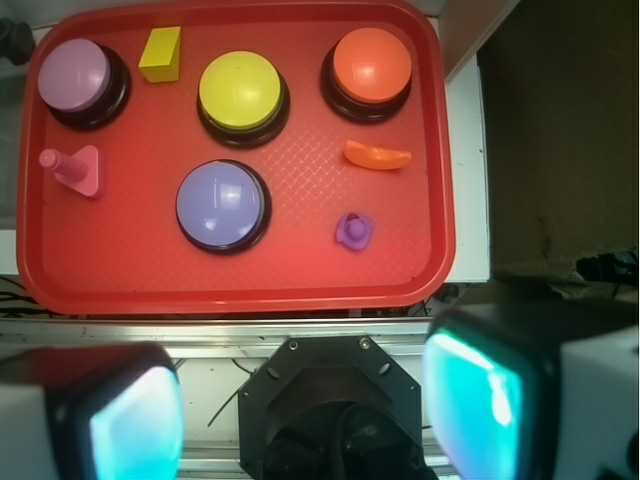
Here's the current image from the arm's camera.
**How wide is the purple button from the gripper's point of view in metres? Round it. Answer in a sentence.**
The span of the purple button from edge to edge is 0.08 m.

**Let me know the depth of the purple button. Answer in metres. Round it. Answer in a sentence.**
The picture puts the purple button at a depth of 0.28 m.

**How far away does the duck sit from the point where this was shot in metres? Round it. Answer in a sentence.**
From the viewpoint of this photo, the duck is 0.29 m away.

